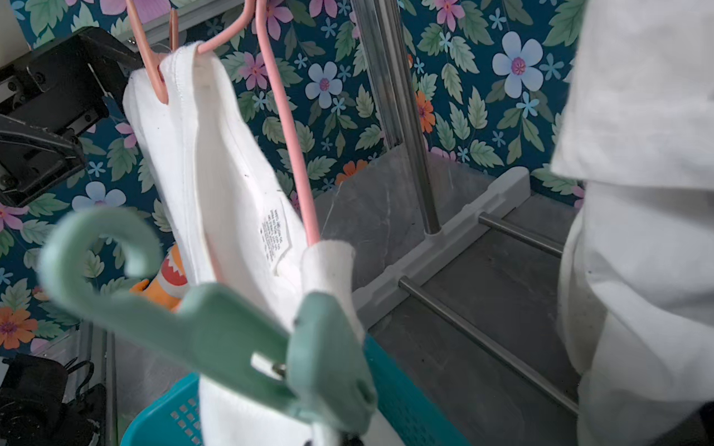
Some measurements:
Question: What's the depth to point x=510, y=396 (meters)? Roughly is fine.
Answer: 0.40

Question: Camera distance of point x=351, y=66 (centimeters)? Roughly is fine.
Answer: 85

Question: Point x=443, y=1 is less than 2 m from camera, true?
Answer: Yes

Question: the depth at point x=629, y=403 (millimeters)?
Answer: 243

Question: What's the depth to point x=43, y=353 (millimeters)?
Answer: 689

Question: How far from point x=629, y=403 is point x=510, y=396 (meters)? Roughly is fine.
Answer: 0.17

